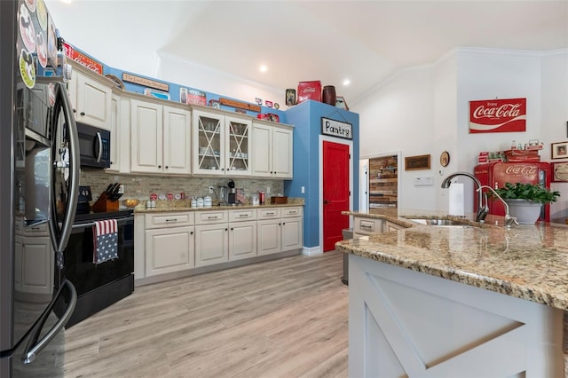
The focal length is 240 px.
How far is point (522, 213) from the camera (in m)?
1.66
